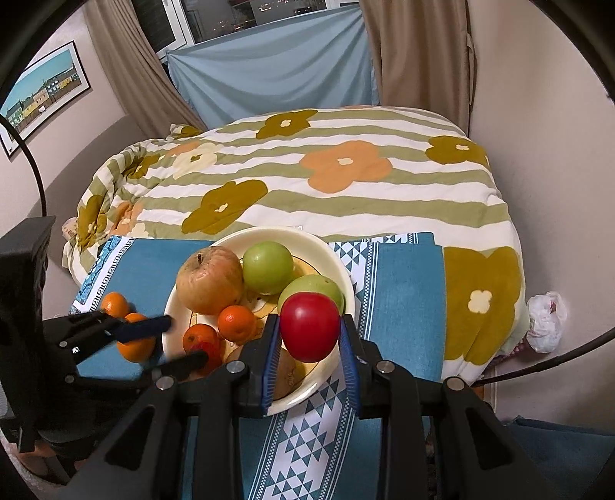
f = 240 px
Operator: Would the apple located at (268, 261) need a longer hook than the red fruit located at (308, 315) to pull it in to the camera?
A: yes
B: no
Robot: A
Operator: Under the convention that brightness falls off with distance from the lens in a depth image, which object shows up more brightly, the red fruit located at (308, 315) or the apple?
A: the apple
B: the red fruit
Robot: B
